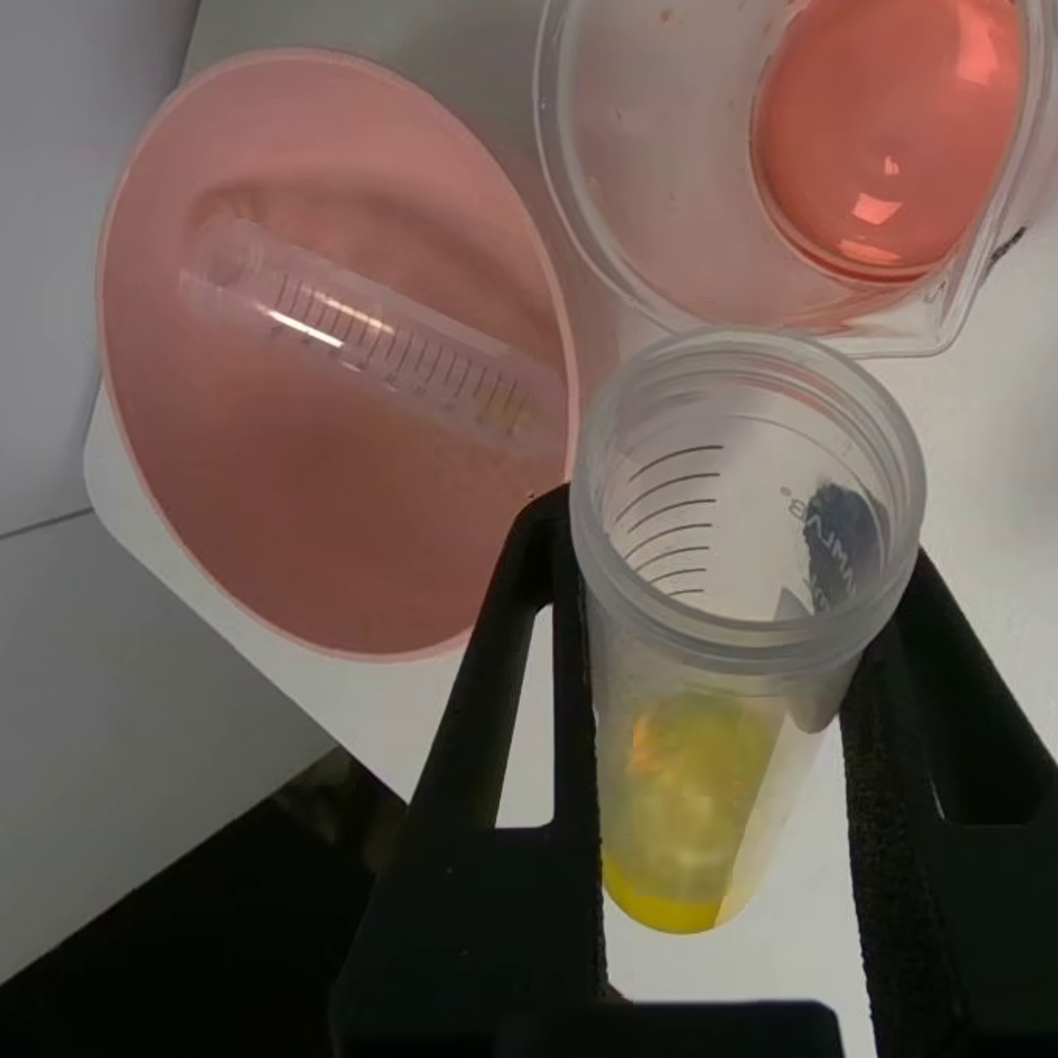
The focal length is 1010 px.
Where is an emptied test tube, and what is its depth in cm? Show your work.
Location: (263, 285)
Endpoints: (357, 385), (399, 294)
Size in the image = √((399 - 357)² + (385 - 294)²) = 100 px
True size ≈ 2.9 cm
Distance from the camera = focal length × true size / size in the image = 1010 × 2.9 / 100 = 29.3 cm
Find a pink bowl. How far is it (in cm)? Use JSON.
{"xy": [339, 507], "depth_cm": 31.1}
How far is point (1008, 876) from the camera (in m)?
0.07
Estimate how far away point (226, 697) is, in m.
0.68
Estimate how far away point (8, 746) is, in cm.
49.8
